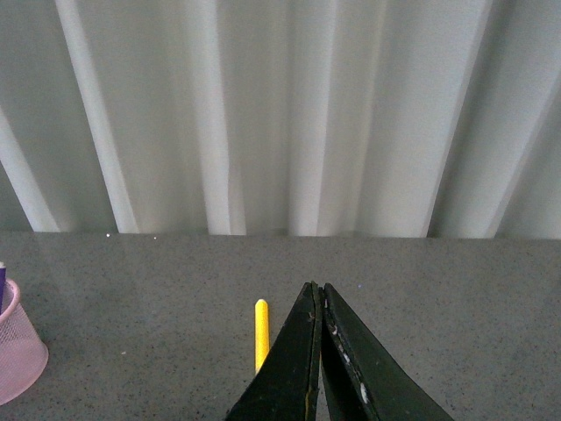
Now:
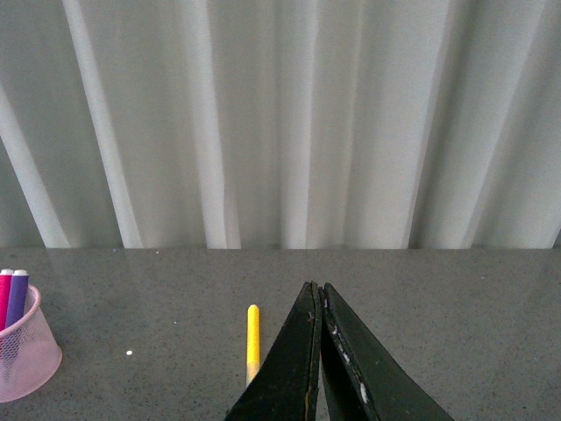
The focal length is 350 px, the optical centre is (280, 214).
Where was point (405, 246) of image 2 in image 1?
[424, 235]
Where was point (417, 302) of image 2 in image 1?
[441, 297]
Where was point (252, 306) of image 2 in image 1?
[260, 301]
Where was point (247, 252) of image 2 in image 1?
[253, 239]
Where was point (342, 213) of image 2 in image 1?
[356, 198]
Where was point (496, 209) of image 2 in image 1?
[524, 196]
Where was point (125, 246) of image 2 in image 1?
[120, 231]
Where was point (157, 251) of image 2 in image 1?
[154, 236]
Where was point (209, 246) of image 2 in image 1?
[211, 232]
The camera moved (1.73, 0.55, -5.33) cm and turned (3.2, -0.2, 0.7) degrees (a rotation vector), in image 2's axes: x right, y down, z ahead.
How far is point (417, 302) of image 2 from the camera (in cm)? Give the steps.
Match in image 1: (441, 297)
Lens distortion: small
With the camera's turn undone = (441, 297) rotated by (-3.2, 0.2, -0.7) degrees = (446, 316)
Shift in x = 446 - 417 = 29 px
Pixels from centre = 446 - 280 = 166 px
Depth = (focal length * move right - pixels from centre * move ahead) / shift = (350 * 1.73 - 166 * (-5.33)) / 29 = (605.5 - (-884.78)) / 29 = 1490.28 / 29 = 51.4 cm
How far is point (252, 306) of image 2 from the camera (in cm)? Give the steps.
Match in image 1: (260, 301)
Lens distortion: small
With the camera's turn undone = (260, 301) rotated by (-3.2, 0.2, -0.7) degrees = (262, 322)
Shift in y = 322 - 306 = 16 px
Pixels from centre = 322 - 214 = 108 px
Depth = (focal length * move down - pixels from centre * move ahead) / shift = (350 * 0.55 - 108 * (-5.33)) / 16 = (192.5 - (-575.64)) / 16 = 768.14 / 16 = 48.0 cm
